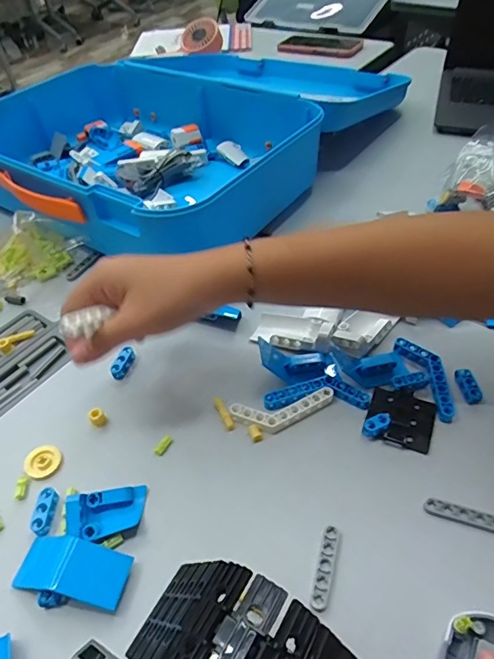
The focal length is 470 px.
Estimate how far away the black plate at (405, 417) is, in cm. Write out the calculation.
Edge pixels: (368, 408), (433, 428)
Real size ≈ 5.2 cm
Size in pixels = √((433 - 368)² + (428 - 408)²) = 68 px
Distance = focal length × real size / size in pixels = 470 × 5.2 / 68 = 35.9 cm
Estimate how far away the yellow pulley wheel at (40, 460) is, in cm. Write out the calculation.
Edge pixels: (23, 462), (63, 462)
Real size ≈ 2.9 cm
Size in pixels = 63 - 23 = 40 px
Distance = focal length × real size / size in pixels = 470 × 2.9 / 40 = 34.1 cm
